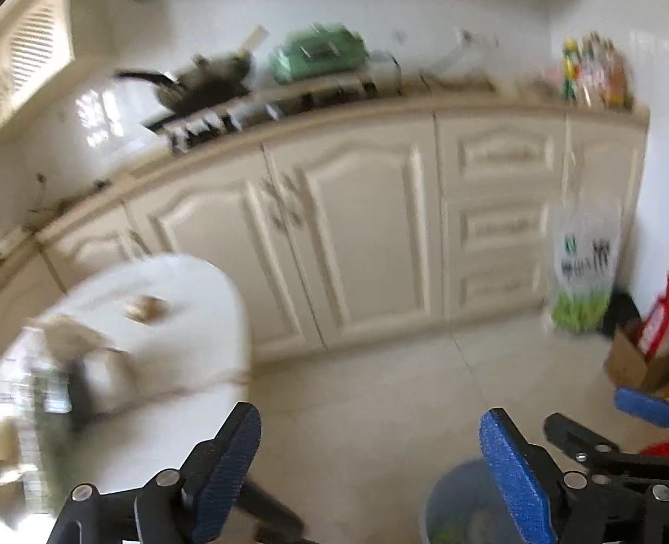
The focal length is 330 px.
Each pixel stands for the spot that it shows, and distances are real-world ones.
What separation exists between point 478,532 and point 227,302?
0.76m

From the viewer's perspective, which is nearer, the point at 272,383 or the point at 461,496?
the point at 461,496

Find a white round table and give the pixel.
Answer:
[162,323]

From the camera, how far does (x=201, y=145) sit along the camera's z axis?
0.84m

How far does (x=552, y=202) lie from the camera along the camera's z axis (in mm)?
902

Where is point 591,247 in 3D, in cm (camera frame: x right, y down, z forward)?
(82.6, -11.2, 87.9)

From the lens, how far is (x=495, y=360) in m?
1.03

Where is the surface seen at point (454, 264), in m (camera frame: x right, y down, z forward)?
(0.372, -0.028, 1.014)

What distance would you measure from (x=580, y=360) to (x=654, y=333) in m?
0.32

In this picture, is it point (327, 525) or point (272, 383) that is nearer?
point (327, 525)

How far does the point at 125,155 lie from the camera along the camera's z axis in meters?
1.23

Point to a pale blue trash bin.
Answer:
[467, 533]

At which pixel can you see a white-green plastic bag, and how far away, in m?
(585, 263), 0.898 m

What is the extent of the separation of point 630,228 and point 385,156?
101.6cm

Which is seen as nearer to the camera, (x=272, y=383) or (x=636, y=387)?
(x=636, y=387)

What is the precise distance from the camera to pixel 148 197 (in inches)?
31.20

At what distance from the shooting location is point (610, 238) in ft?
2.83

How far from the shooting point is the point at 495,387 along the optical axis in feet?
3.09

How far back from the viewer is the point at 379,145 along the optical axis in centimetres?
79.8

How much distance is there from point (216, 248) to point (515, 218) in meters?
0.88
